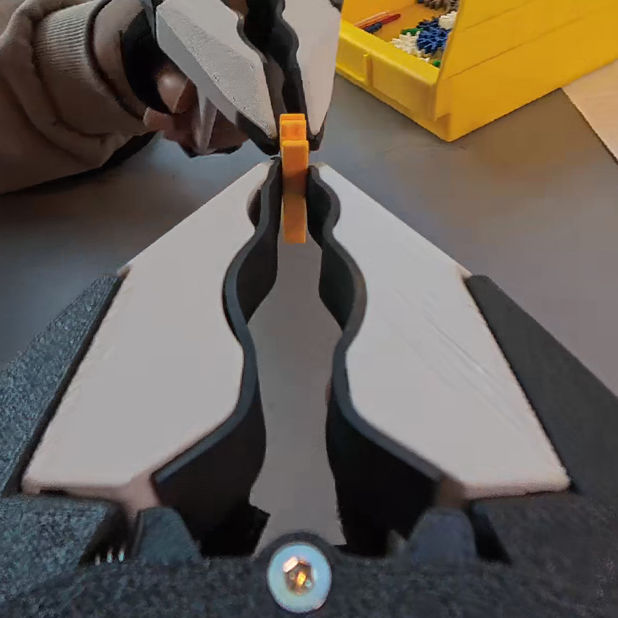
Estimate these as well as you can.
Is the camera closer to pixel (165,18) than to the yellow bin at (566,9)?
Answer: yes
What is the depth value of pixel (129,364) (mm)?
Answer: Somewhere near 80 mm.
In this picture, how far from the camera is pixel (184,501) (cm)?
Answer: It's roughly 7.2 cm from the lens.
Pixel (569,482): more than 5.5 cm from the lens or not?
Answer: yes
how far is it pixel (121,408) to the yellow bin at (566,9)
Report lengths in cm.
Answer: Estimated: 33.5 cm.
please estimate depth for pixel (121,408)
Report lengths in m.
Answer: Depth: 0.075 m.
